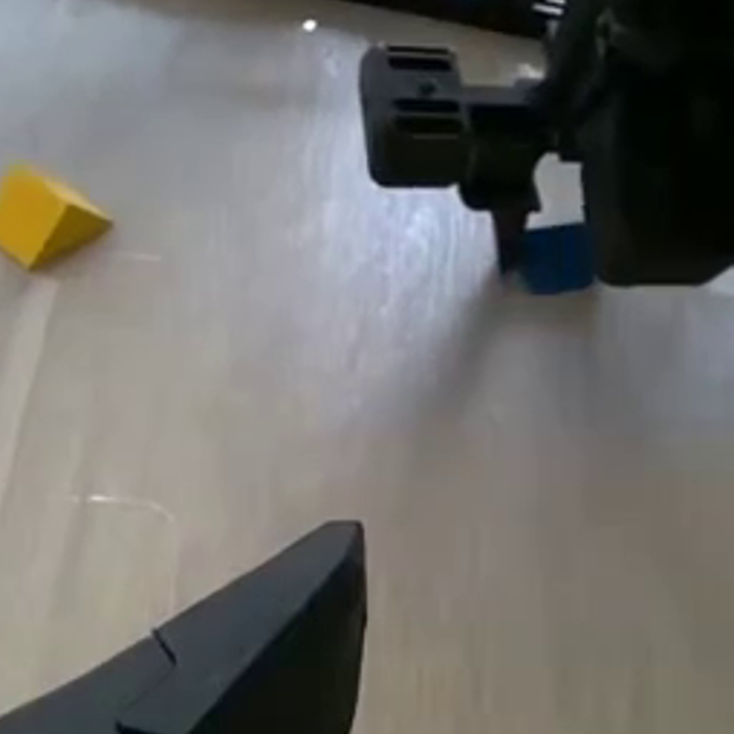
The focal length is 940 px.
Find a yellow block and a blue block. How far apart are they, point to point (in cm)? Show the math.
Yellow block: pixel (39, 223), depth ≈ 34.3 cm
Blue block: pixel (559, 252), depth ≈ 40.3 cm
Offset in the image plane ≈ 19.7 cm
Depth offset = 40.3 - 34.3 = 6.0 cm
Total distance = √(offset in the image plane² + depth offset²) = √(19.7² + 6.0²) = 20.6 cm
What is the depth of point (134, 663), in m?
0.072
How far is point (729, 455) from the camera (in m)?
0.374
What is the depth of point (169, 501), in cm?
30.1
